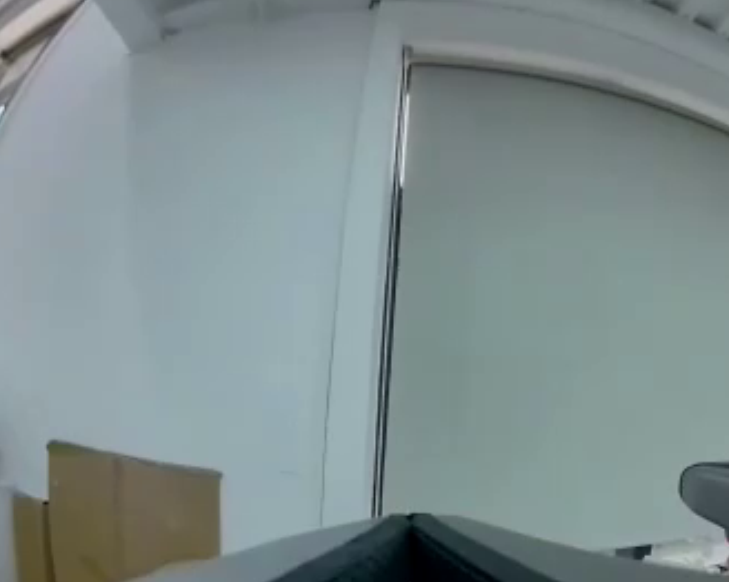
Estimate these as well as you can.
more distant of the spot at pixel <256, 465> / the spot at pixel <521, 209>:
the spot at pixel <521, 209>
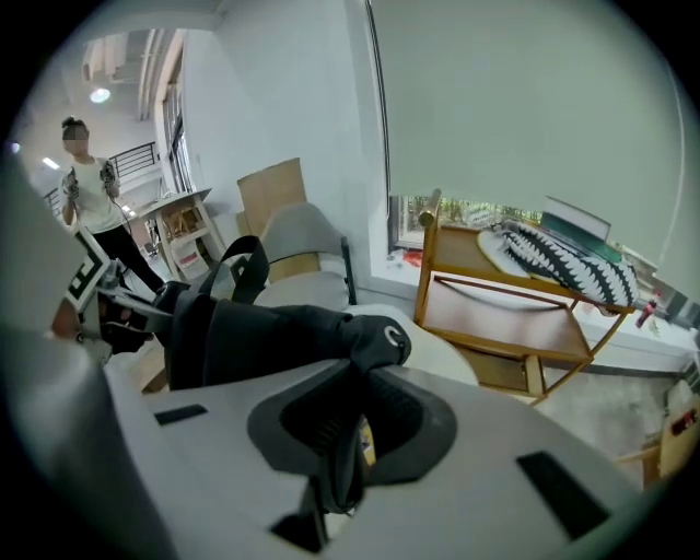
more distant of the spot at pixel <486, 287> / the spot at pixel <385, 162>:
the spot at pixel <385, 162>
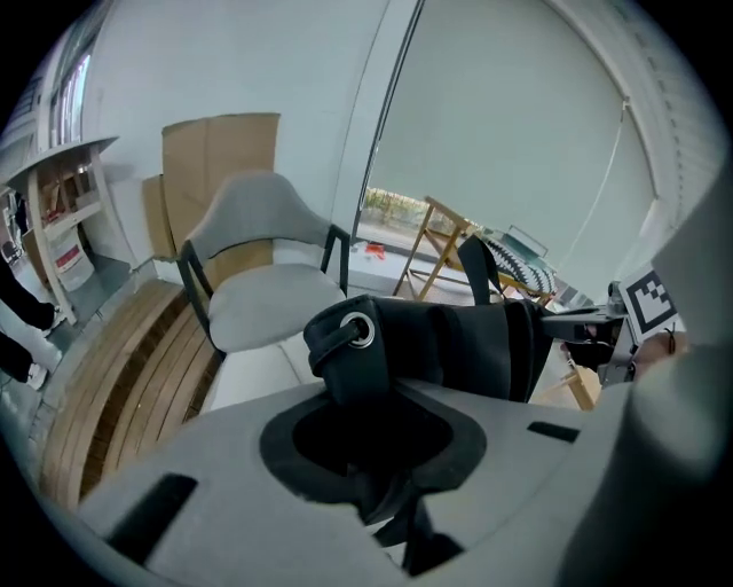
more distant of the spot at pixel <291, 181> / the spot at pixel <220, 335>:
the spot at pixel <291, 181>
